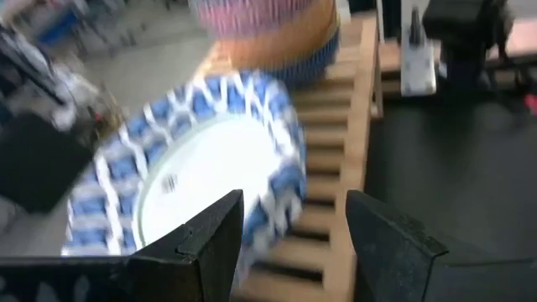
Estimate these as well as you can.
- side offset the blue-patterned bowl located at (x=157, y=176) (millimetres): left 116
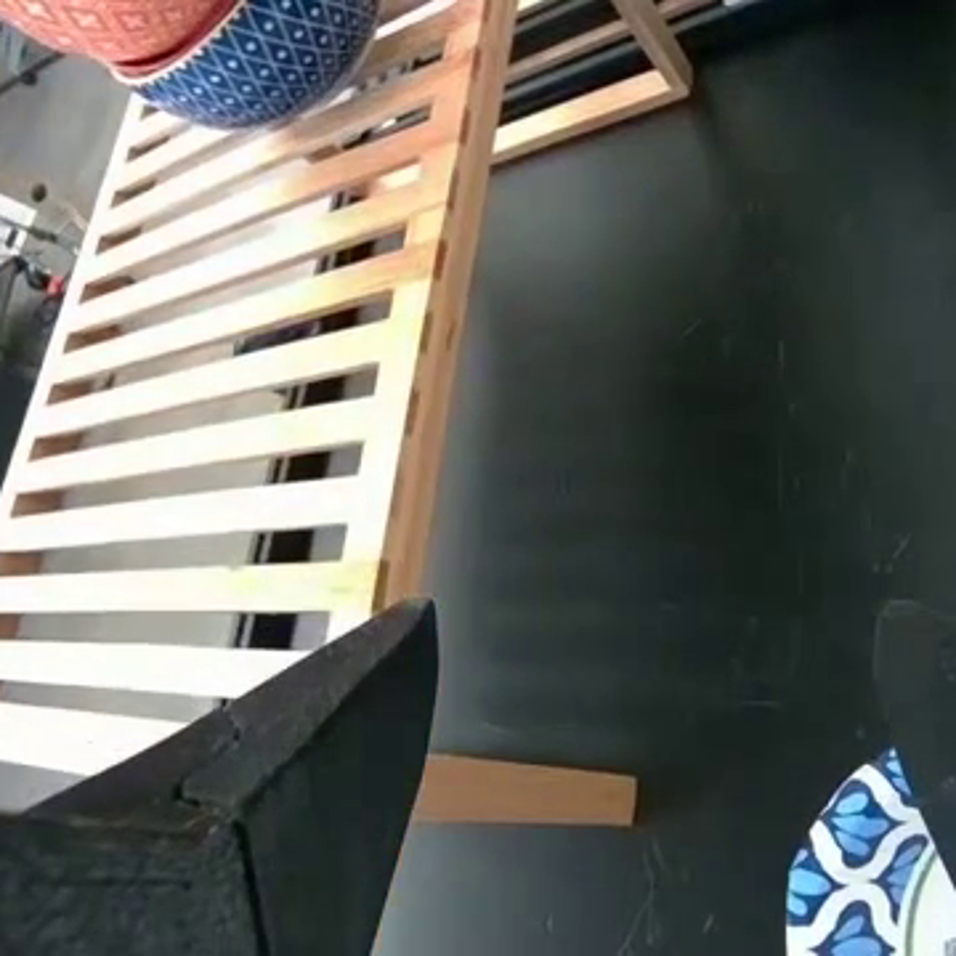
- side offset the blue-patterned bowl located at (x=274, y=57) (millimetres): left 117
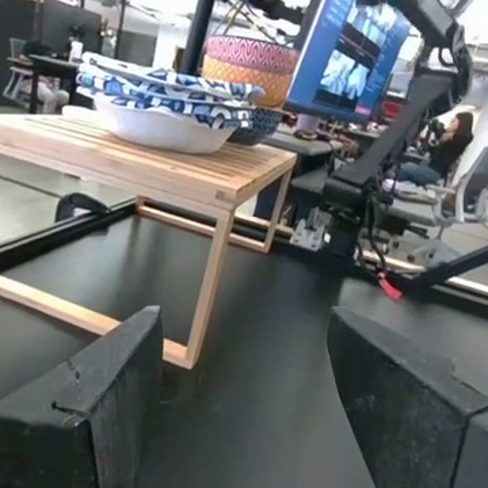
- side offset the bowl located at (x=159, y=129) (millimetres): left 54
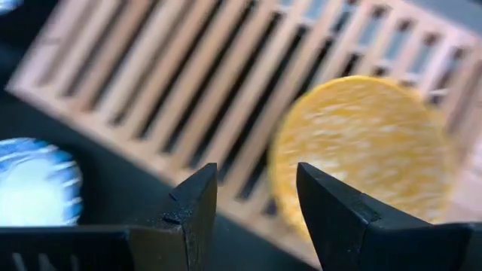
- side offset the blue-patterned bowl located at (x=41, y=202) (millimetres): left 329
